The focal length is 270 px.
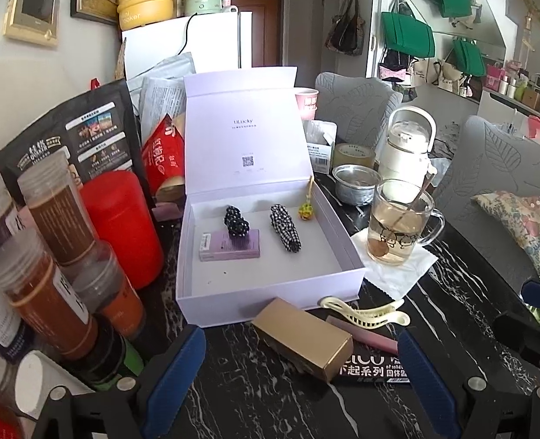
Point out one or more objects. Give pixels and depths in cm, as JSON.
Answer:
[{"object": "black marble table", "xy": [283, 430], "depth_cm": 20.1}, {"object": "open lilac box", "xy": [270, 299], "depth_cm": 29.5}]

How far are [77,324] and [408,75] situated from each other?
229.3 centimetres

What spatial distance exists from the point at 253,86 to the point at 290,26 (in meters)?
3.456

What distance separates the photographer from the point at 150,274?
1.163ft

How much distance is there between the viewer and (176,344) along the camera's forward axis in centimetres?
9.1

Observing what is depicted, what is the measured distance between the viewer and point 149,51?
0.805 metres

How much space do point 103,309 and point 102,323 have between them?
25mm

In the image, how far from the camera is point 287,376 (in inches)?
9.87

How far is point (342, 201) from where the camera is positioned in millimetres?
511

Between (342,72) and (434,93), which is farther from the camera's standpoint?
(342,72)

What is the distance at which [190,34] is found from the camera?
0.819 metres

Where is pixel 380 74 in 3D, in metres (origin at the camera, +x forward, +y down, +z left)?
(1.715, -1.138, -0.796)

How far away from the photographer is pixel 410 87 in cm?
183.3

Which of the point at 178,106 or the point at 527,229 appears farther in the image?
the point at 178,106

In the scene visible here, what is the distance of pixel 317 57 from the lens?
2737mm

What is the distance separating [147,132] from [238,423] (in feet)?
2.021

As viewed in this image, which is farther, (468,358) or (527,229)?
(527,229)

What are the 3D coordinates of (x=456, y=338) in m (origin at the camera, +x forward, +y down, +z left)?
(0.260, 0.149, -0.240)
